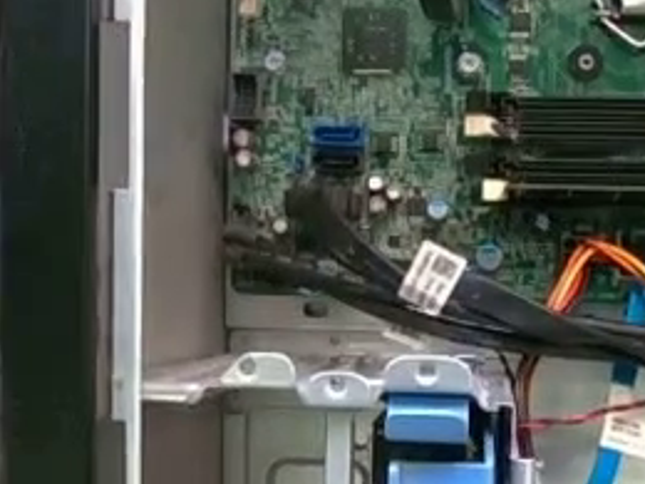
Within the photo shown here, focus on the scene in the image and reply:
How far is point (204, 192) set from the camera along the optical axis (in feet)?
1.07

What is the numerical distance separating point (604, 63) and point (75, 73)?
0.648ft

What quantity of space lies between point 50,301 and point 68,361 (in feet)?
0.04

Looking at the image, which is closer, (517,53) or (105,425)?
(105,425)

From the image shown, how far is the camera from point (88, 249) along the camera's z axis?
189 mm

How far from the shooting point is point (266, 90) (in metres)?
0.34

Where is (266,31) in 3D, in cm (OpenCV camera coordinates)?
(-1.8, -7.1, 34.7)

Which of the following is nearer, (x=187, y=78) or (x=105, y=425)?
(x=105, y=425)

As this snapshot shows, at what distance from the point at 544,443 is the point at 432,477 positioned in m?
0.16

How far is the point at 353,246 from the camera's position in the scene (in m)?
0.28

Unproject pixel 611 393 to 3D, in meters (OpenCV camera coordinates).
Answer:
(0.086, 0.045, 0.284)

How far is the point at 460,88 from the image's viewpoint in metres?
0.34

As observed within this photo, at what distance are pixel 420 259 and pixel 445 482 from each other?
8.2 centimetres

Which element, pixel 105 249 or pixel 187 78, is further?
pixel 187 78

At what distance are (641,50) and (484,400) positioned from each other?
6.94 inches

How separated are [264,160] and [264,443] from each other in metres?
0.10

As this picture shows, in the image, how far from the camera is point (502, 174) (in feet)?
1.04

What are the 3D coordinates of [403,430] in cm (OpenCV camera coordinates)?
(1.6, 3.7, 19.0)

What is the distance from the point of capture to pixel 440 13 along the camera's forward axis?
301 mm

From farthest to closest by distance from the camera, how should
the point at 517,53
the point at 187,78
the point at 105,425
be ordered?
the point at 517,53 > the point at 187,78 > the point at 105,425

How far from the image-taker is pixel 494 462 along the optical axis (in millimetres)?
196

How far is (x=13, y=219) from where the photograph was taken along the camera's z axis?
0.19 meters

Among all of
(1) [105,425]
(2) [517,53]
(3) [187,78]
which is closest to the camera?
(1) [105,425]
